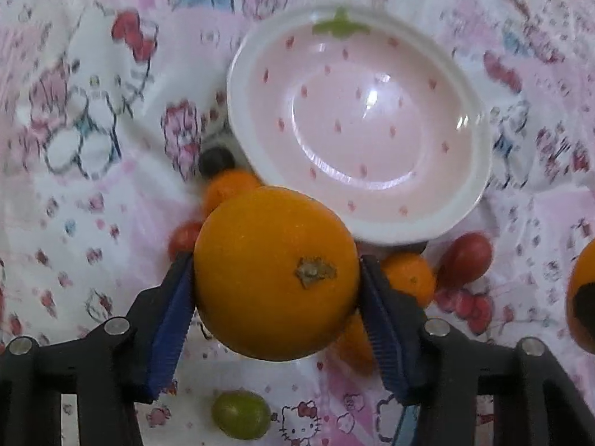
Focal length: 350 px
Is the orange near (275, 259)'s width bigger than 2cm? Yes or no?
yes
Say the depth of the orange near (275, 259).
In camera coordinates, the orange near (275, 259) has a depth of 9.2cm.
Q: distance between the pink plate near (350, 110) and the orange near (275, 259)?
The vector from the pink plate near (350, 110) to the orange near (275, 259) has a length of 18.0cm.
